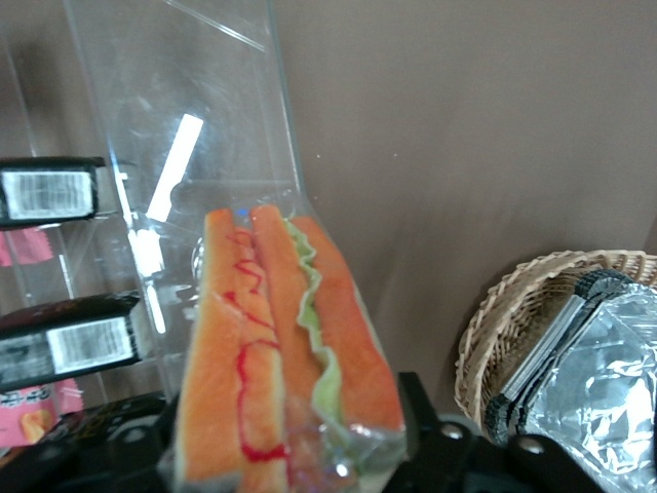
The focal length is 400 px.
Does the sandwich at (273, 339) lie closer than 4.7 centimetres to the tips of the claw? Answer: No
